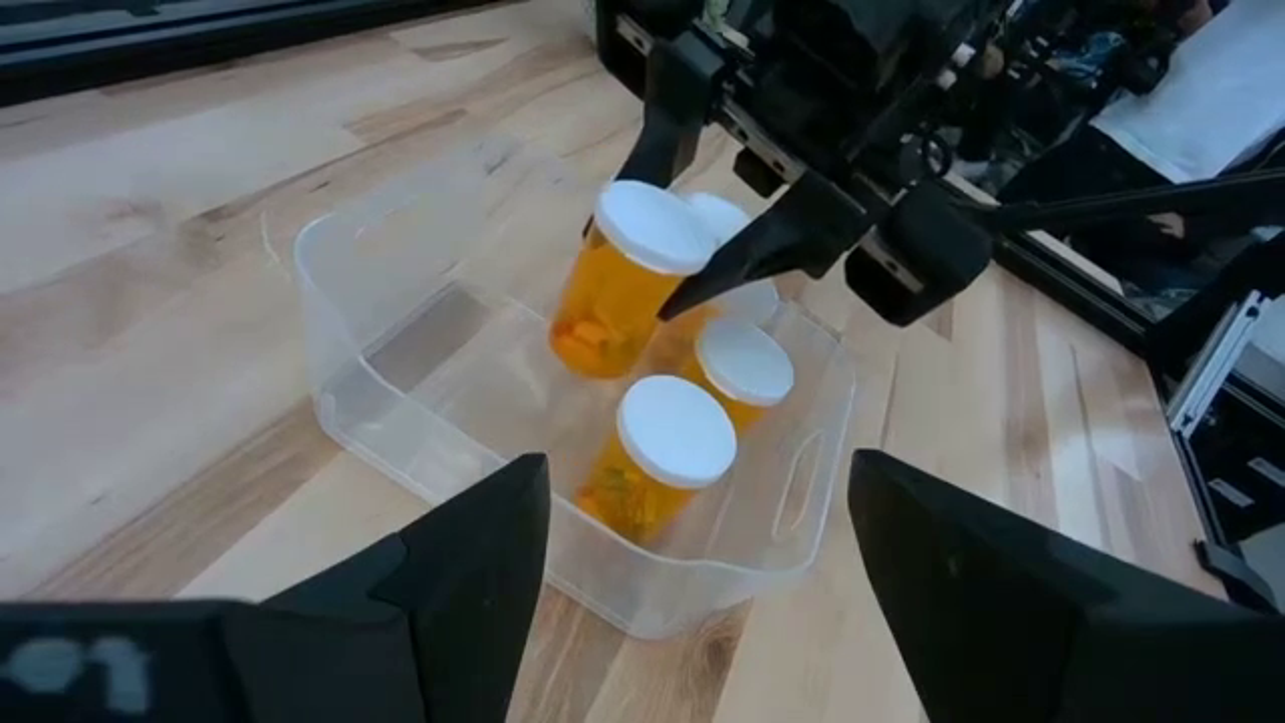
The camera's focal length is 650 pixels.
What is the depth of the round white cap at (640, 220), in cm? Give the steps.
True size ≈ 4.3 cm
Edge pixels: (599, 195), (707, 260)
Size in pixels = sqrt((707 - 599)^2 + (260 - 195)^2) = 126 px
Distance = focal length * true size / size in pixels = 650 * 4.3 / 126 = 22.2 cm
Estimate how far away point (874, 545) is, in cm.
9.6
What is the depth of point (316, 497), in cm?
23.2
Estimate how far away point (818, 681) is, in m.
0.267
